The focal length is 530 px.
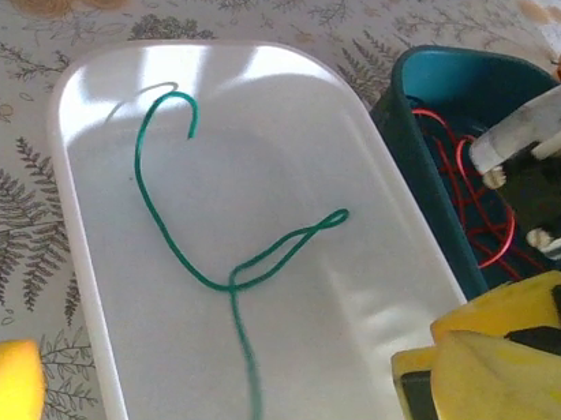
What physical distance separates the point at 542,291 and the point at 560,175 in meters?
0.07

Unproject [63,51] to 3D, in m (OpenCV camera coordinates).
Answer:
(-0.130, -0.095, 0.300)

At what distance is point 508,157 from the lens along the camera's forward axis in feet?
0.49

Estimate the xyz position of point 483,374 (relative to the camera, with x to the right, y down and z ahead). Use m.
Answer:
(0.029, 0.023, 0.081)

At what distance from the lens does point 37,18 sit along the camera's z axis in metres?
0.30

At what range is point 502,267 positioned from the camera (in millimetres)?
365

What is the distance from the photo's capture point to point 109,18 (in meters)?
0.33

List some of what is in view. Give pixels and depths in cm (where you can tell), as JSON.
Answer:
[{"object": "white tray", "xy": [79, 236]}, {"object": "red cable", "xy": [468, 182]}, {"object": "teal tray", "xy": [427, 79], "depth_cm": 35.8}, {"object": "green cable", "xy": [193, 266]}]

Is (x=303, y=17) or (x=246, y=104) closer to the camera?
(x=246, y=104)

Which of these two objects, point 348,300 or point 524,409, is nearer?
point 524,409

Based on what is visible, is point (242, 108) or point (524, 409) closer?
point (524, 409)

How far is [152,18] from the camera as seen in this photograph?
0.34m

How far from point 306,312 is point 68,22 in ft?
0.74

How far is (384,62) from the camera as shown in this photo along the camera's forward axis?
1.392ft

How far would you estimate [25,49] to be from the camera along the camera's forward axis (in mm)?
289

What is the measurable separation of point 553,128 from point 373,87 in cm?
27.2

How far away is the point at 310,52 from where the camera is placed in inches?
15.43

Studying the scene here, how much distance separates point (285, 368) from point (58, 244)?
12.6 cm
